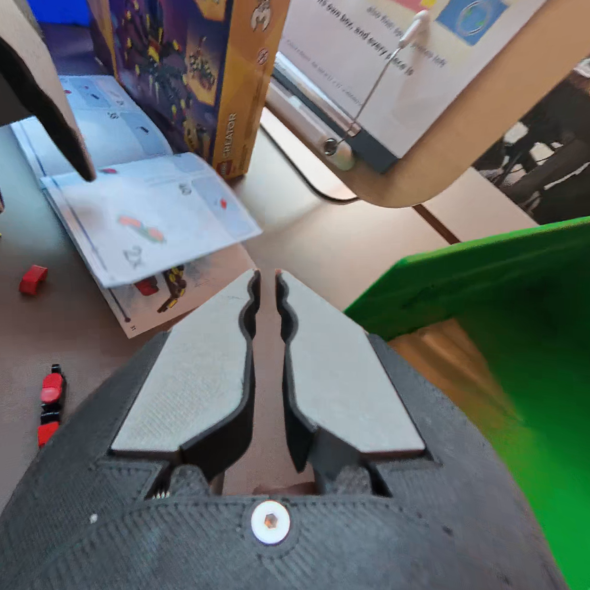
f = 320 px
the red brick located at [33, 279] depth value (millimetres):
174
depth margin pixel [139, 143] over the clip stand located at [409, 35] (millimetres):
43
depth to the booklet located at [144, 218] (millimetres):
210
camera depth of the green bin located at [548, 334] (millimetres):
325
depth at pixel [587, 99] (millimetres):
1219
